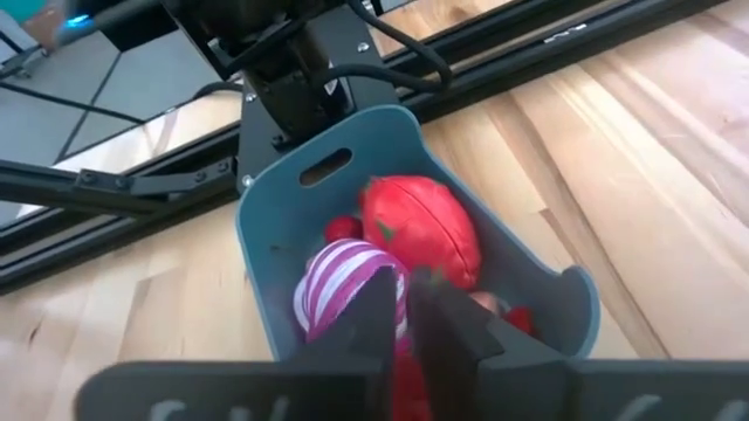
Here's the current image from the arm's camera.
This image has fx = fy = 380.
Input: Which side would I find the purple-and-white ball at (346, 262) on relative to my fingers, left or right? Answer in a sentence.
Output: For the purple-and-white ball at (346, 262), it's left.
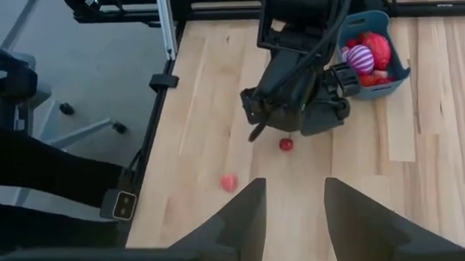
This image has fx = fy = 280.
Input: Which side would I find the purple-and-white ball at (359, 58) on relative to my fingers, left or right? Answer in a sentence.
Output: For the purple-and-white ball at (359, 58), it's right.
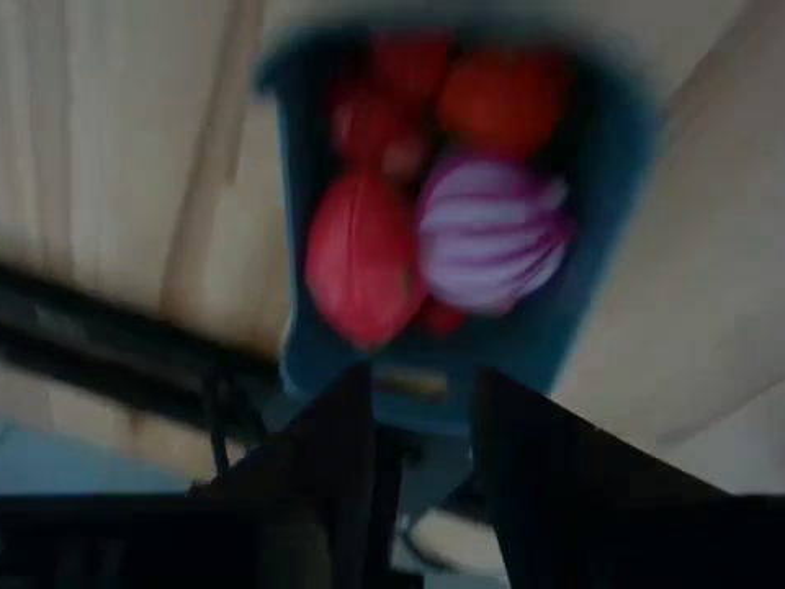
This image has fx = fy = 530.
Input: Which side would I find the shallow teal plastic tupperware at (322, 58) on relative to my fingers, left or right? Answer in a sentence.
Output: For the shallow teal plastic tupperware at (322, 58), it's left.
